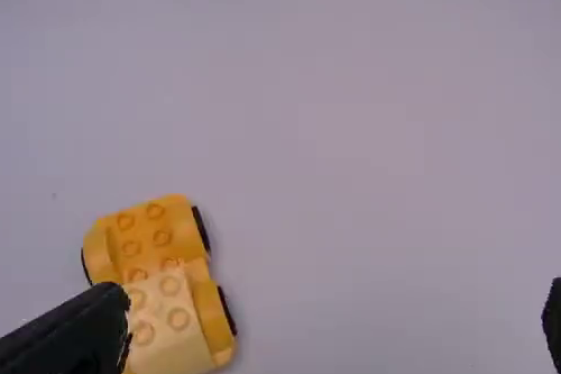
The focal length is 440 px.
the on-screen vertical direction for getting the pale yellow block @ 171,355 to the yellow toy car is up
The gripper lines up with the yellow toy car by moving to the left.
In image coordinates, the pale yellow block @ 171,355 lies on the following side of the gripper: left.
